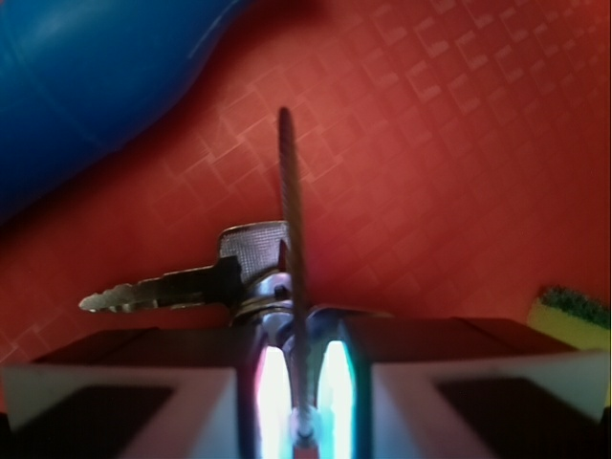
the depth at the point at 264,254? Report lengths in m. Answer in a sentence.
Relative to the camera, the point at 264,254 sits at a depth of 0.085 m.
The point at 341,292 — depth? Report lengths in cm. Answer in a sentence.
From the lens, the point at 341,292 is about 9.4 cm away.
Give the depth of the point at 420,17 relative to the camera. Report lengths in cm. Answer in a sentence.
The depth of the point at 420,17 is 8.8 cm.
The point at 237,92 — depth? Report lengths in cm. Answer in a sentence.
Seen from the camera, the point at 237,92 lies at a depth of 8.4 cm.
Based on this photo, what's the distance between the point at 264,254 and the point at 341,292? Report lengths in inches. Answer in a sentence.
A straight line from the point at 264,254 to the point at 341,292 would be 1.1 in long.
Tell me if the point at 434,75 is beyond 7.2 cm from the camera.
Yes.
